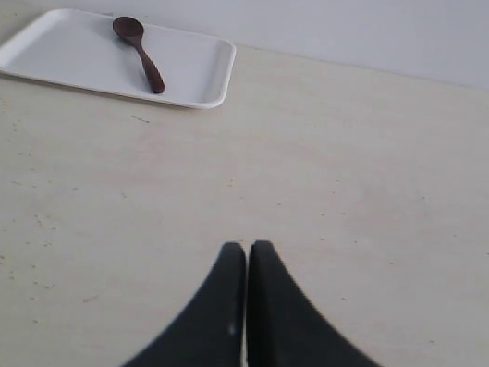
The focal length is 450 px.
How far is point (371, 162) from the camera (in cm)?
48.1
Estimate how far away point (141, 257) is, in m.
0.33
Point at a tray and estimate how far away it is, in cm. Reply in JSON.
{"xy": [69, 47], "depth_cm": 56.9}
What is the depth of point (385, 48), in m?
0.66
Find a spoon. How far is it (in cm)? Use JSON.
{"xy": [128, 28], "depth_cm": 62.3}
